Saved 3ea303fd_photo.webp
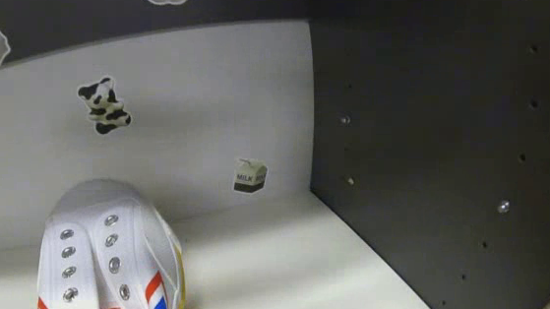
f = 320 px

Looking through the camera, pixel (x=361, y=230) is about 28.4 cm away.
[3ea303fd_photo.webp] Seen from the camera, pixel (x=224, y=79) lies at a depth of 27.7 cm.
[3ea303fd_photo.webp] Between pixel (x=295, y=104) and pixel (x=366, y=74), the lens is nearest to pixel (x=366, y=74).
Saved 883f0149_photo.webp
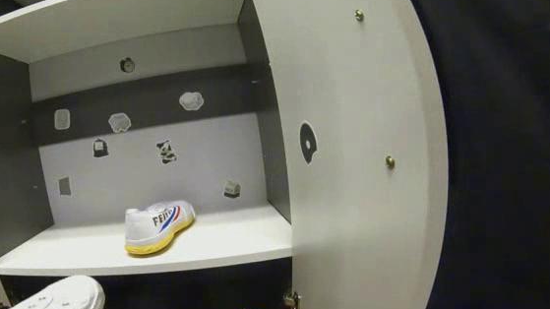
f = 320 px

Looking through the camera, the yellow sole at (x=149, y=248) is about 41.4 cm away.
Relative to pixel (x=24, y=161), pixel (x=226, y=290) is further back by 19.3 cm.
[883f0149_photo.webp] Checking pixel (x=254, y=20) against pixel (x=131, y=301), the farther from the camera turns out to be pixel (x=131, y=301).
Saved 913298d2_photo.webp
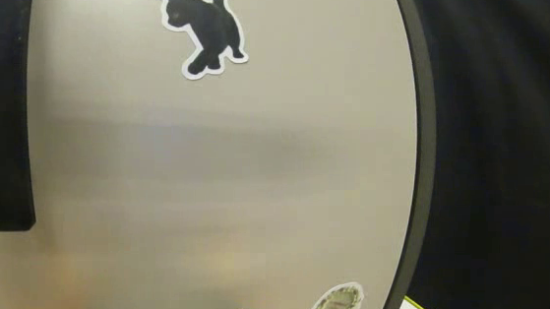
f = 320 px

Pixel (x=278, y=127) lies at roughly 14.7 cm from the camera.
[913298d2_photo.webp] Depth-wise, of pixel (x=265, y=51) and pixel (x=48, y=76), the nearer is pixel (x=48, y=76).
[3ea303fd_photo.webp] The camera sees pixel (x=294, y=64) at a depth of 30.2 cm.
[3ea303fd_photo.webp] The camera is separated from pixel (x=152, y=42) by 23.4 cm.
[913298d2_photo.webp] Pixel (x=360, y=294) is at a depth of 18.8 cm.
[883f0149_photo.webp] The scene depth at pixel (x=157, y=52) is 64.6 cm.
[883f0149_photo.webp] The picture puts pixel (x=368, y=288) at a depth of 21.5 cm.
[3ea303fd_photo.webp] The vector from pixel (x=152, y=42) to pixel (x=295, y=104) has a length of 15.2 cm.
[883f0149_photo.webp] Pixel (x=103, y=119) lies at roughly 62.4 cm from the camera.
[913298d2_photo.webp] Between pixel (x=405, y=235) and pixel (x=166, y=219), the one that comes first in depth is pixel (x=166, y=219).
